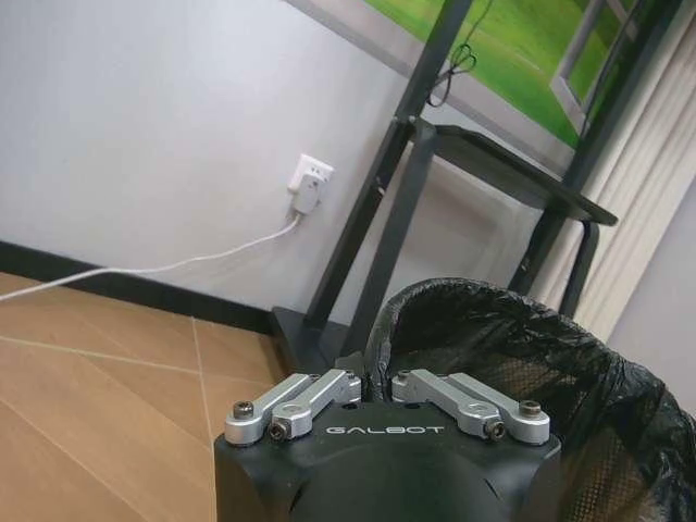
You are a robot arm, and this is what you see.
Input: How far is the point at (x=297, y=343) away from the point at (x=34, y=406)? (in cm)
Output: 43.2 centimetres
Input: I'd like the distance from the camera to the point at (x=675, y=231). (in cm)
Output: 129.7 centimetres
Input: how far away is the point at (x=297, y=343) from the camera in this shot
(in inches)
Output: 33.5 inches
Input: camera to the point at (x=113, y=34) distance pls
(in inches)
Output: 29.5 inches
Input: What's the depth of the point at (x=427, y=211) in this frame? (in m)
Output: 1.120 metres
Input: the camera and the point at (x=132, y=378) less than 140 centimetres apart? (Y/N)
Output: Y
